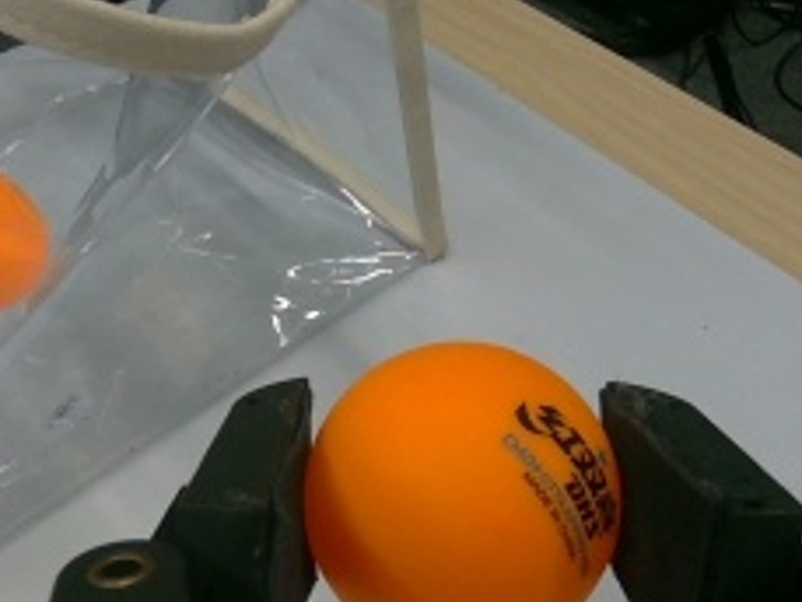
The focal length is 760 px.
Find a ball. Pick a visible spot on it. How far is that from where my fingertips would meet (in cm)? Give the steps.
Where the fingertips would meet: pixel (454, 442), depth ≈ 11.2 cm
Ball: pixel (460, 498), depth ≈ 6.9 cm
Forward = object depth - fingertip depth = 6.9 - 11.2 = -4.3 cm
Right of the fingertips ≈ -0.3 cm
Down from the fingertips ≈ 0.3 cm
Distance = √(forward² + right² + down²) = √((-4.3)² + (-0.3)² + 0.3²) = 4.3 cm
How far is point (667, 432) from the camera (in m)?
0.082
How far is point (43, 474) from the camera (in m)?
0.267
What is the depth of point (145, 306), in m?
0.310
